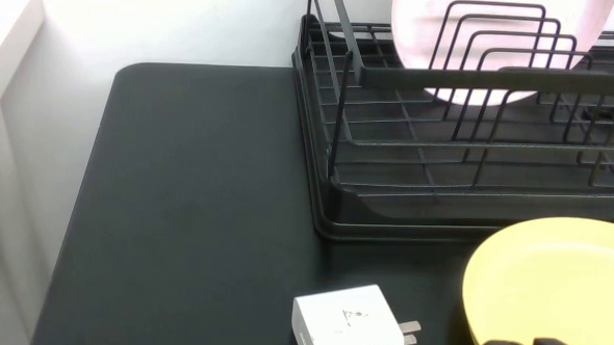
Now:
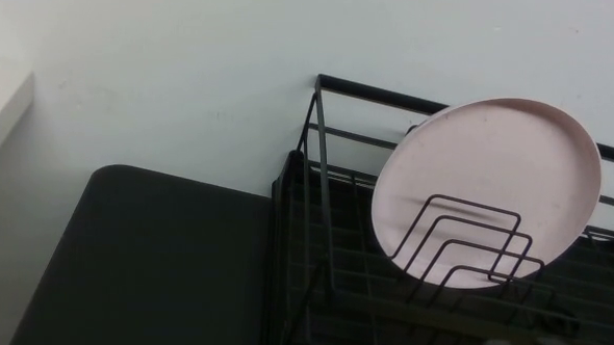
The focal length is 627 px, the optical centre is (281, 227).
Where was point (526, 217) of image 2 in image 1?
[550, 9]
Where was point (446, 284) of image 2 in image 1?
[483, 101]
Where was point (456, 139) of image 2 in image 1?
out of view
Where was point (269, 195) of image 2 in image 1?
[290, 65]
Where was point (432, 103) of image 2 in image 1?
out of view
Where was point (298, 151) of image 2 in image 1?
[309, 15]
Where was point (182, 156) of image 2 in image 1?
[197, 46]
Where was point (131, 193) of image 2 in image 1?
[155, 84]
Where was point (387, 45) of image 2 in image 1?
out of view
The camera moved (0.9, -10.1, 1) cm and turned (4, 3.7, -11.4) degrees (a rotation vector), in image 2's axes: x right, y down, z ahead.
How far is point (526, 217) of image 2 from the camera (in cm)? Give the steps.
Match in image 1: (550, 9)
Lens distortion: small
Without the rotation = (550, 9) rotated by (-4, -3.7, 11.4) degrees = (531, 112)
Shift in y = 112 − 217 = -105 px
Pixels from centre = 112 − 227 = -115 px
Depth = (focal length × move down − pixels from centre × move ahead) / shift = (627 × (-10.1) − (-115) × 1) / (-105) = (-6332.7 − (-115)) / (-105) = -6217.7 / (-105) = 59.2 cm
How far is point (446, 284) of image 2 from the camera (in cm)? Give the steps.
Match in image 1: (483, 101)
Lens distortion: small
Without the rotation = (483, 101) rotated by (-4, -3.7, 11.4) degrees = (454, 185)
Shift in y = 185 − 284 = -99 px
Pixels from centre = 185 − 227 = -42 px
Depth = (focal length × move down − pixels from centre × move ahead) / shift = (627 × (-10.1) − (-42) × 1) / (-99) = (-6332.7 − (-42)) / (-99) = -6290.7 / (-99) = 63.5 cm
